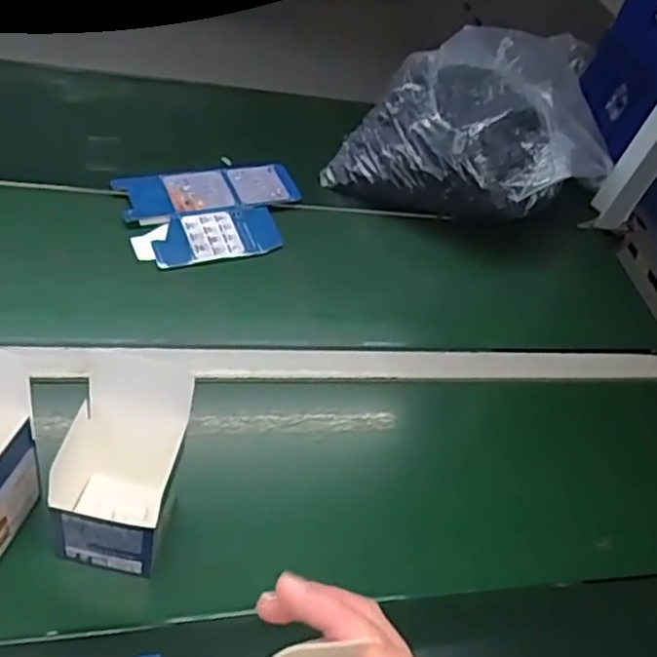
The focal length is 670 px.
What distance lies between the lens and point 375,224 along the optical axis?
1.025m

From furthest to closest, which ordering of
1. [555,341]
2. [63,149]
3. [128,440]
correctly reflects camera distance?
[555,341]
[63,149]
[128,440]

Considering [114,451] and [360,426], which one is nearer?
[114,451]

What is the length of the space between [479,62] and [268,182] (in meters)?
0.358

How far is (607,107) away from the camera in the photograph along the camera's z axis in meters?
2.144

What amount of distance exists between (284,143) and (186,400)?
0.557 m

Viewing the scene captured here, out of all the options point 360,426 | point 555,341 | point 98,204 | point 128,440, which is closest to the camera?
point 128,440

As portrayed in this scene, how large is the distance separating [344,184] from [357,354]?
10.71 inches

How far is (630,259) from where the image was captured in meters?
2.026

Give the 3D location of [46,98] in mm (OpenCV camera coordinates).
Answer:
(-404, -329, 963)

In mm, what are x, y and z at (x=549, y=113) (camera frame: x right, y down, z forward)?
(300, -292, 915)

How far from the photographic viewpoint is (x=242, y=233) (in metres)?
0.841

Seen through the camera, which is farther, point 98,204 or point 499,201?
point 499,201

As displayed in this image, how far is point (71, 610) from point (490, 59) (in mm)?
867

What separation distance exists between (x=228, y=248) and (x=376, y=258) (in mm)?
308

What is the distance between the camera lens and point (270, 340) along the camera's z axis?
76.9cm

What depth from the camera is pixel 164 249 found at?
2.605ft

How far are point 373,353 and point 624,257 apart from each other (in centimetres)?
153.0

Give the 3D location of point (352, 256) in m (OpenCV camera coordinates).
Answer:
(0.038, -0.113, 1.059)

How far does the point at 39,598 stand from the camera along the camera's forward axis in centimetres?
55.5

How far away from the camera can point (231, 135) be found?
989 mm

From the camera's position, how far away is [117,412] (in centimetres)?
53.3

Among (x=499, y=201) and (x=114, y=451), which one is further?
(x=499, y=201)
